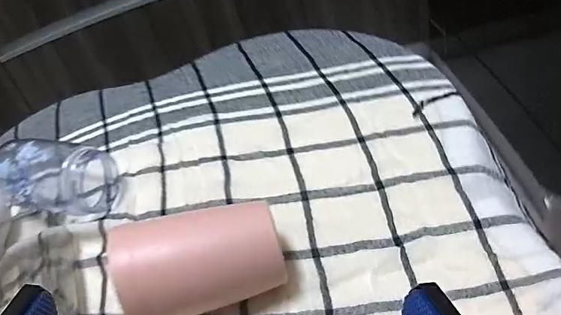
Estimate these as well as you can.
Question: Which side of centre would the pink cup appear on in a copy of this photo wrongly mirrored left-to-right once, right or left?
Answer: Right.

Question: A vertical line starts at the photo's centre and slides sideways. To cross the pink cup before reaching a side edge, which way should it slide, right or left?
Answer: Left.

